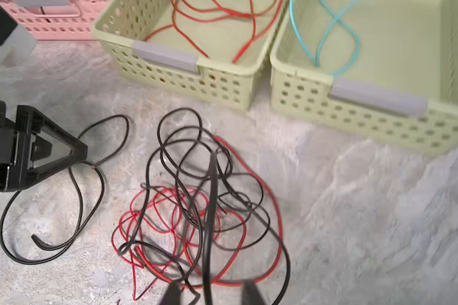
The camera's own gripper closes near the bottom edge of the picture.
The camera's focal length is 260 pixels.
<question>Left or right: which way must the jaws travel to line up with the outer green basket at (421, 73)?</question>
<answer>right</answer>
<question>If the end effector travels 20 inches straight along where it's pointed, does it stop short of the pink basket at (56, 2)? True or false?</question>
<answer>false</answer>
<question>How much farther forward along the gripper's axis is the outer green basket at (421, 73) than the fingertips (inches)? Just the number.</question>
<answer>11.0</answer>
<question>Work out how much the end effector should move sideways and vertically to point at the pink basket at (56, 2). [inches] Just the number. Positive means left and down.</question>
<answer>[+8.1, -3.7]</answer>
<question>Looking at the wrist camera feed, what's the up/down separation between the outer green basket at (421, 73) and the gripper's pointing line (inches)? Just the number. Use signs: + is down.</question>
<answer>-0.7</answer>
